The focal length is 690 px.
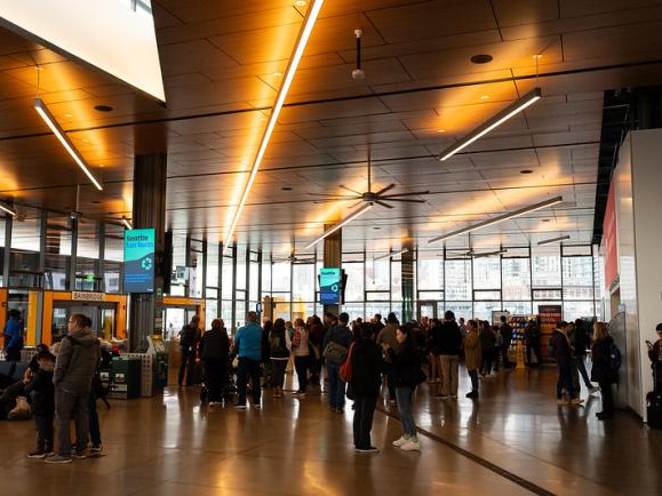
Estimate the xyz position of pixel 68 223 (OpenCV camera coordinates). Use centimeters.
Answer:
(-753, -70, 1991)

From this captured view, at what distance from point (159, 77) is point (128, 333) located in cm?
531

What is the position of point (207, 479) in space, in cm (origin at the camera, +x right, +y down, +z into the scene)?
(-103, 193, 579)

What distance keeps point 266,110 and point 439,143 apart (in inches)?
133

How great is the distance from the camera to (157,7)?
6843 mm

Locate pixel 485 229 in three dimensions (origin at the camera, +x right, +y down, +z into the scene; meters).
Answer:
(4.80, -0.59, 21.59)

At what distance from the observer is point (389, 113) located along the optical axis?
10.3 m

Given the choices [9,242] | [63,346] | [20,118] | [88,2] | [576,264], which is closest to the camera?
[63,346]

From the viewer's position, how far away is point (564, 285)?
27.3 metres

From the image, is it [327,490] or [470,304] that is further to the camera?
[470,304]

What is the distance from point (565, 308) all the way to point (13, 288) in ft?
65.1

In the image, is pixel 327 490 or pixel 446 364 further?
pixel 446 364

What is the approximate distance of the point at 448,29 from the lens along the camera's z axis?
7.37 meters

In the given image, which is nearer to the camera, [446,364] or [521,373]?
[446,364]

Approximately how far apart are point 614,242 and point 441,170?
11.7ft

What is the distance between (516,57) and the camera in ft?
26.9

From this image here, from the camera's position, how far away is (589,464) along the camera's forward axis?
6.45 metres

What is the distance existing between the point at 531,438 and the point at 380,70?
4.71 metres

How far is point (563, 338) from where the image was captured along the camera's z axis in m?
10.9

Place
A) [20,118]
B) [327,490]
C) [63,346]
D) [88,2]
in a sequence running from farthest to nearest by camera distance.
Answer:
[20,118], [88,2], [63,346], [327,490]

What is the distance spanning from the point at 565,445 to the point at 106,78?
275 inches

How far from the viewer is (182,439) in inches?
304

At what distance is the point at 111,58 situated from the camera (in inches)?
347
